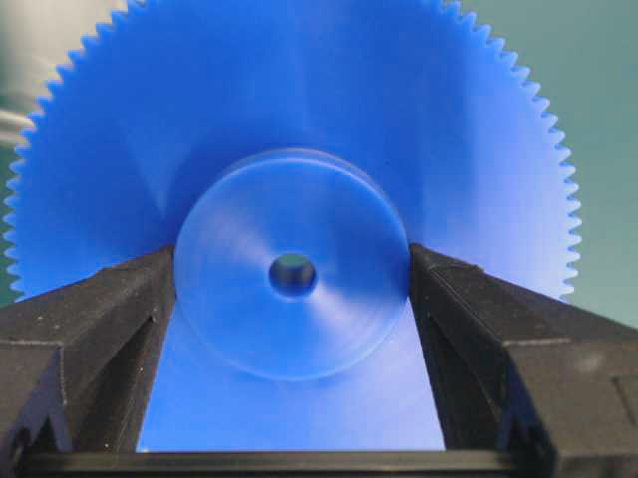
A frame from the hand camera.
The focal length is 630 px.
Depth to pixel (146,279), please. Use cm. 13.9cm from the camera.
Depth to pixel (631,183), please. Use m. Roughly 0.288m from the viewpoint.
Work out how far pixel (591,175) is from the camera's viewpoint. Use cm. Roughly 28.9cm.
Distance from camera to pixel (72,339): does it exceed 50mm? Yes.
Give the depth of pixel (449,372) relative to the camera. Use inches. Approximately 5.3in.
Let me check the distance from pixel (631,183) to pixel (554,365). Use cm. 23.1cm or so.
